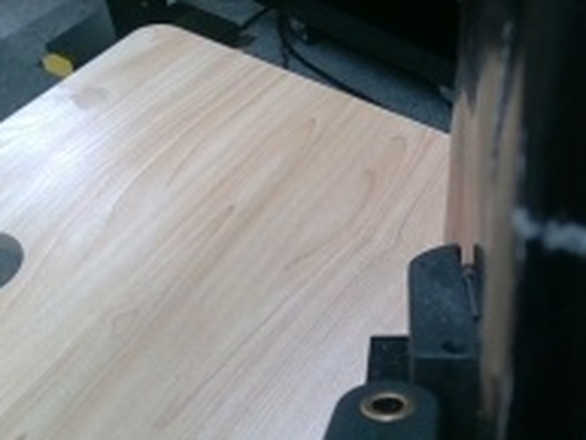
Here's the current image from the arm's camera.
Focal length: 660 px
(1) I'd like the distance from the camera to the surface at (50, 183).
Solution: 46.0 cm
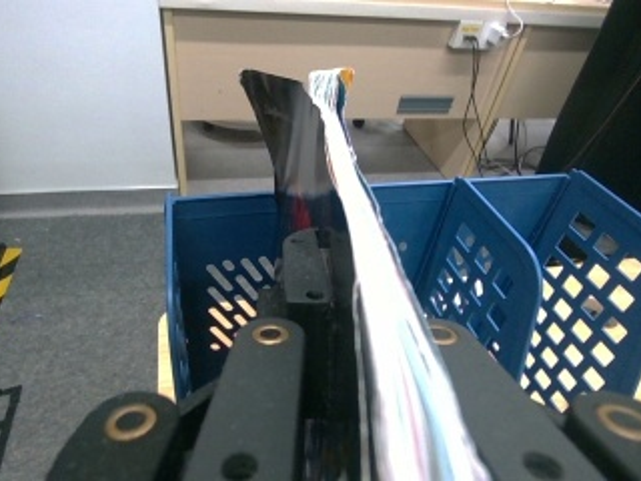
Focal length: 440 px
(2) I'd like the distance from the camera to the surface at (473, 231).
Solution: 25.1 cm
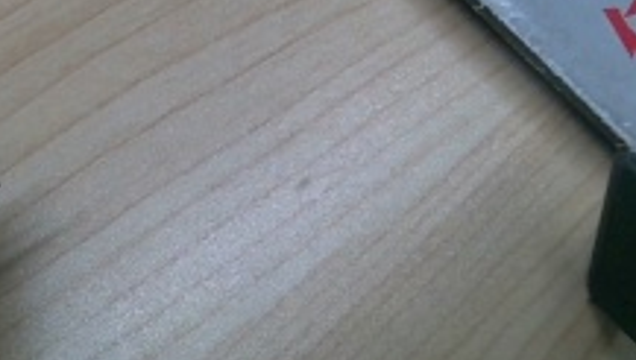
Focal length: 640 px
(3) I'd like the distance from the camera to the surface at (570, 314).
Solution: 10.2 cm
